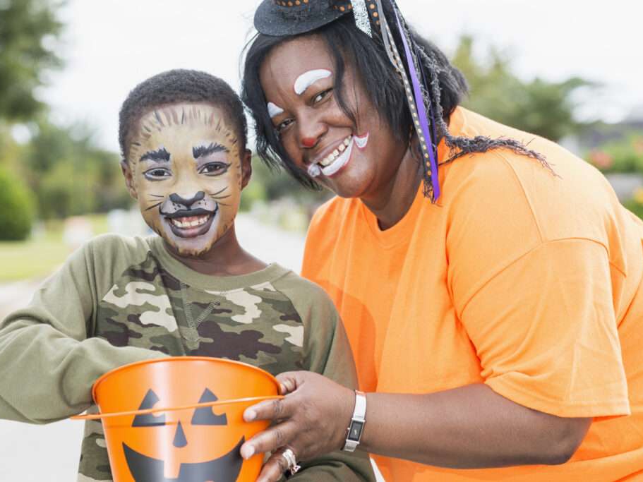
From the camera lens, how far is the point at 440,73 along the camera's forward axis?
2.62 meters

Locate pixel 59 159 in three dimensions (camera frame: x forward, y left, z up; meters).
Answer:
(56.34, 19.49, 6.04)

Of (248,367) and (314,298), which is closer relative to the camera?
(248,367)

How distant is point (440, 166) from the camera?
245 cm

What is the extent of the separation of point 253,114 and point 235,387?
1.21 meters

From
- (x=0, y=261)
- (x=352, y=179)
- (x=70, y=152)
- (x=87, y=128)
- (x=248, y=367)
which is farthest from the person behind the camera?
(x=87, y=128)

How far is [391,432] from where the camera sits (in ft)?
6.85

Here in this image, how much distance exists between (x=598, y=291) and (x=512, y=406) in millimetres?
392

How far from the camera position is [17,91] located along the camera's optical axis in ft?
46.6

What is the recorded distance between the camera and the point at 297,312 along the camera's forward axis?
2.42m

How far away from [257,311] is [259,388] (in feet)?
2.03

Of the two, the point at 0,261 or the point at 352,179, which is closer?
the point at 352,179

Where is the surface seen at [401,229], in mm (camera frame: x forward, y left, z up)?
(2676, -284, 43)

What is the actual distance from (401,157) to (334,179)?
0.85ft

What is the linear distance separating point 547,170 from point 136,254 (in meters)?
1.33

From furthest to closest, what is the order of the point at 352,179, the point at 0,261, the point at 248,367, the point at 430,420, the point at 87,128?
the point at 87,128 > the point at 0,261 > the point at 352,179 > the point at 430,420 > the point at 248,367

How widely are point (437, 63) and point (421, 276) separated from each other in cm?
78

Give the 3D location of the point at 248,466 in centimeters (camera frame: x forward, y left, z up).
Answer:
(183, 18, -55)

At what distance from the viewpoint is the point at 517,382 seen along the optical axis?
6.68 ft

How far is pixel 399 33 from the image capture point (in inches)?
99.0

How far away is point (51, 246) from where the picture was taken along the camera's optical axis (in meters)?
31.2

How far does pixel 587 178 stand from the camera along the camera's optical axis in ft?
7.54

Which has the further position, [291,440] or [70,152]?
[70,152]
